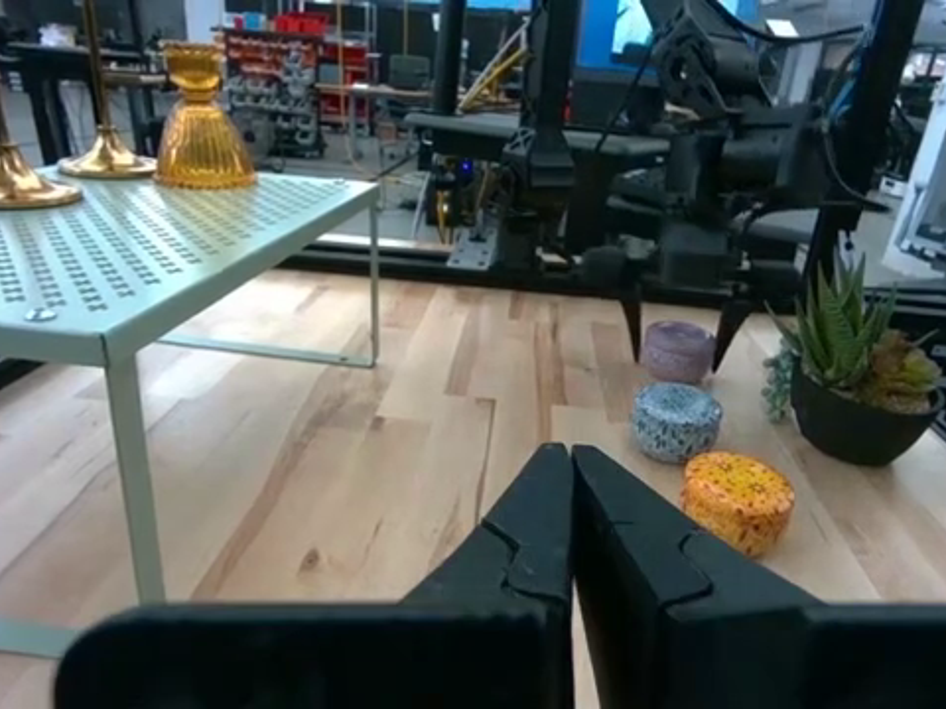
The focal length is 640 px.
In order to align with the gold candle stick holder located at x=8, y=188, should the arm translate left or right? Confirmed: left.
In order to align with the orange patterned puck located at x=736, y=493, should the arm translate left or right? Confirmed: right.
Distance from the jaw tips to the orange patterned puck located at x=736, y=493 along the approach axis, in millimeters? About 219 mm along the axis.
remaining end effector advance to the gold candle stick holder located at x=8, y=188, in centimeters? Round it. 29 cm more.
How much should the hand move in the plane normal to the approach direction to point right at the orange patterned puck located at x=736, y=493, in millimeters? Shift 117 mm right and 140 mm down.
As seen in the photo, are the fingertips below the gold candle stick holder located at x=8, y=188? Yes.
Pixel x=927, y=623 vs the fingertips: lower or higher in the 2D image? In the 2D image, pixel x=927, y=623 appears lower than the fingertips.
